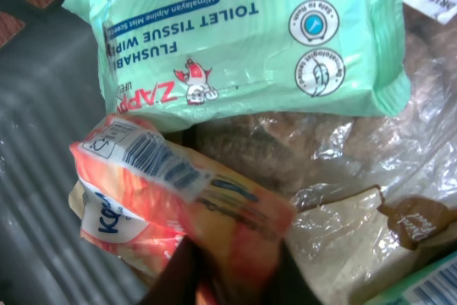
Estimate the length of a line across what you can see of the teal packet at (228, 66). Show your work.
Actual size ≈ 11.1 cm
Edges: (99, 66), (402, 66)
Apparent size = 402 − 99 = 303 px
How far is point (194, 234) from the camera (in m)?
0.078
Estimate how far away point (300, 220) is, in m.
0.106
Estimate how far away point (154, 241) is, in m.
0.092
